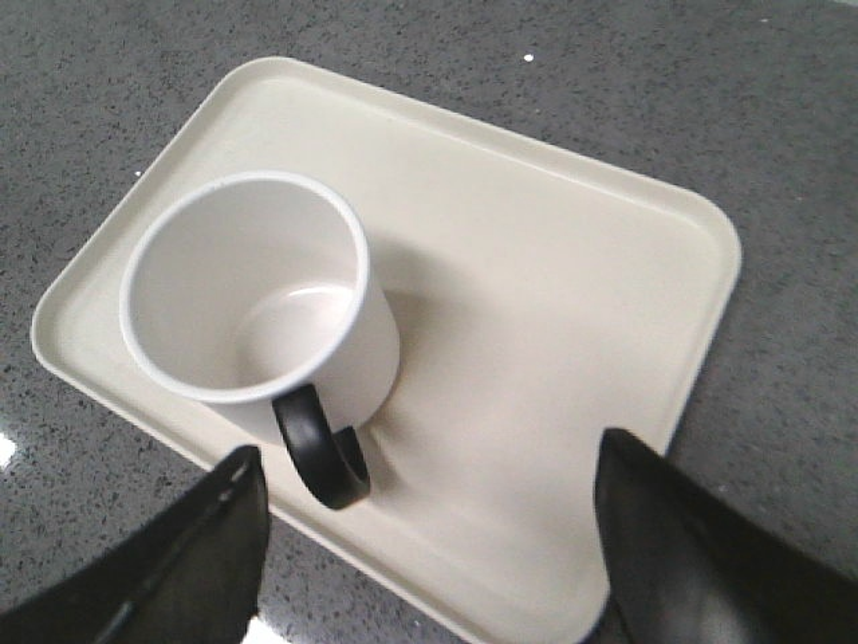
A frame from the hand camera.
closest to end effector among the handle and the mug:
The handle
